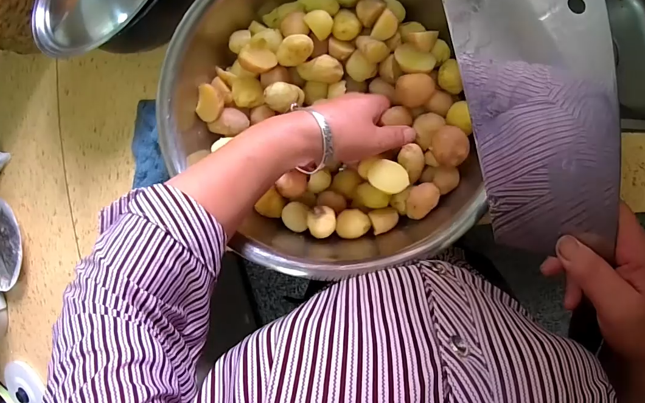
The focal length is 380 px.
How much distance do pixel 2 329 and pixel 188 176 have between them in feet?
2.162

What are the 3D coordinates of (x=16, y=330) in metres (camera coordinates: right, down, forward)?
(-0.601, 0.226, 0.521)

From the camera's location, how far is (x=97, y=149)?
18.87 inches

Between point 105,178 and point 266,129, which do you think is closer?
point 266,129

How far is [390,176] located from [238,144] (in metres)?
0.146

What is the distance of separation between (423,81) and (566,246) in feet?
0.675

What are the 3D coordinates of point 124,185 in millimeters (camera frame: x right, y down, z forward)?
(-275, -31, 475)

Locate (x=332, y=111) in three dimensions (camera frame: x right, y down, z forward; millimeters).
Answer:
(9, -76, 312)

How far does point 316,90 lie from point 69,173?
39.7cm

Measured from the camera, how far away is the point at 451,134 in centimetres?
34.1

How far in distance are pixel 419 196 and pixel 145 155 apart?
0.344 metres

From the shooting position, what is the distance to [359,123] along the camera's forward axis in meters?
0.320

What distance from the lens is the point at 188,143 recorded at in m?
0.366

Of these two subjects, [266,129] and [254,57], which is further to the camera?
[254,57]

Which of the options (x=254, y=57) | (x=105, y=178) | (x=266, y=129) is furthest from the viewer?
(x=105, y=178)

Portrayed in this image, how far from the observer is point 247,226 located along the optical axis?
0.381m

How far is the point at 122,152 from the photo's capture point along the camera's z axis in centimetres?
47.5

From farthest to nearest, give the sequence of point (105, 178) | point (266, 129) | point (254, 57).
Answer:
point (105, 178)
point (254, 57)
point (266, 129)

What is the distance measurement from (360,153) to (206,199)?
0.471 feet

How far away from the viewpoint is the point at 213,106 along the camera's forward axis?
14.51 inches

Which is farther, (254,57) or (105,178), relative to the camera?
(105,178)

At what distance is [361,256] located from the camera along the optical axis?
380 millimetres

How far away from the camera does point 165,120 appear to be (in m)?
0.341
